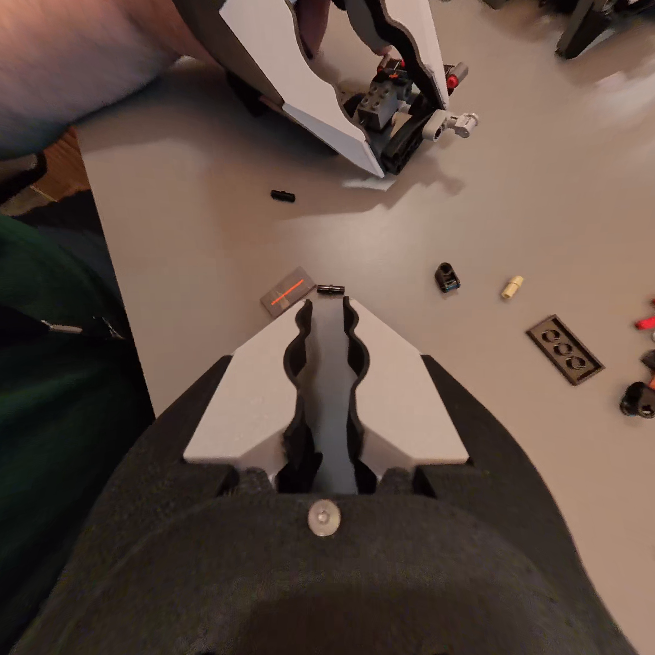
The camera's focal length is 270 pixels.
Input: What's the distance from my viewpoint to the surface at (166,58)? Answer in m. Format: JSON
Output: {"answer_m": 0.203}
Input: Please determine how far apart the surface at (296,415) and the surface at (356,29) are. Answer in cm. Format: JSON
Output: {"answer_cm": 22.0}
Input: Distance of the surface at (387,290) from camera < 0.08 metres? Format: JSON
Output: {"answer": false}
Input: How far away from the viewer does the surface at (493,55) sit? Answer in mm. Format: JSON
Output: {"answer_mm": 182}
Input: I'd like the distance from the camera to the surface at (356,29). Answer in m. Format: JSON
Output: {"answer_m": 0.162}
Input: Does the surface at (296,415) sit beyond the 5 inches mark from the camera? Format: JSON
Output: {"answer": false}
